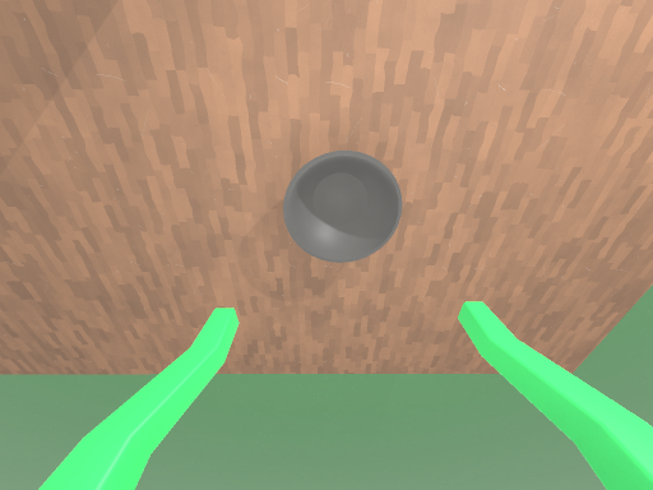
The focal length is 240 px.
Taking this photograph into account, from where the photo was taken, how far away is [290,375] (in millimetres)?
1516

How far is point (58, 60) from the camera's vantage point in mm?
179

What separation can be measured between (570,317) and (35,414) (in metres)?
2.990

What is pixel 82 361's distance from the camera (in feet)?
1.169

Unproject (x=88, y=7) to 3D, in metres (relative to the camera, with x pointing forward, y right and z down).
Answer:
(0.165, -0.165, -0.165)

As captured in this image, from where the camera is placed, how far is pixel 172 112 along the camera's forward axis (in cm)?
19.7

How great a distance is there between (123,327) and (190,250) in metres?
0.173

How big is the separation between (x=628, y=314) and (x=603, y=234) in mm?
1732

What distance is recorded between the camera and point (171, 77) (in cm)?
18.5

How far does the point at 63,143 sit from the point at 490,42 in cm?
36.1

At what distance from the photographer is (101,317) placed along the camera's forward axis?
1.021ft

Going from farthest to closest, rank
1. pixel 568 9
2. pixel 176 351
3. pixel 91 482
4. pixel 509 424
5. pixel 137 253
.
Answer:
1. pixel 509 424
2. pixel 176 351
3. pixel 137 253
4. pixel 568 9
5. pixel 91 482

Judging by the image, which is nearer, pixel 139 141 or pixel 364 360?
pixel 139 141

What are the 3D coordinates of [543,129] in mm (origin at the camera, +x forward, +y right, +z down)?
(208, 191, -102)

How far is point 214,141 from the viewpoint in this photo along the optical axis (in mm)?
208

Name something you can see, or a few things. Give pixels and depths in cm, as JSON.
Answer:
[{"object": "bowl", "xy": [342, 206], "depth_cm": 23.6}]

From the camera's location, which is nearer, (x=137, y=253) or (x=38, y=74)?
(x=38, y=74)

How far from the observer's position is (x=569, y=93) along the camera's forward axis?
0.195 meters
